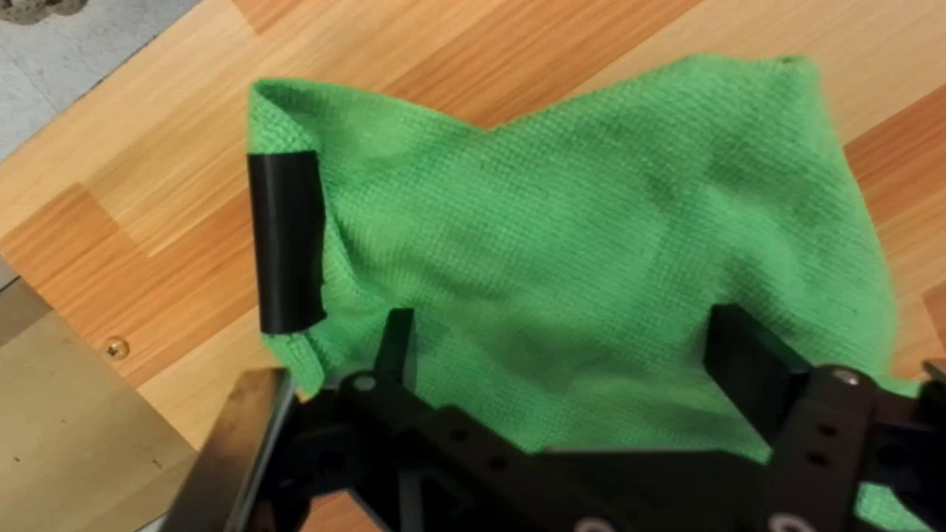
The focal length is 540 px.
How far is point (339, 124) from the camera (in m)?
0.15
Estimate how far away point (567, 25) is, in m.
0.15
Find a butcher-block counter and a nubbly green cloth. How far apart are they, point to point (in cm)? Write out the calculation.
Butcher-block counter: pixel (171, 156), depth ≈ 16.4 cm
Nubbly green cloth: pixel (562, 222), depth ≈ 15.0 cm
Offset across the image ≈ 11.8 cm
Depth offset = 16.4 − 15.0 = 1.4 cm
Straight-line distance = √(offset across the image² + depth offset²) = √(11.8² + 1.4²) = 11.9 cm
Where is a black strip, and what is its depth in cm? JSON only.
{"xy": [288, 244], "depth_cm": 14.8}
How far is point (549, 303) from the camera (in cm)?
15.7
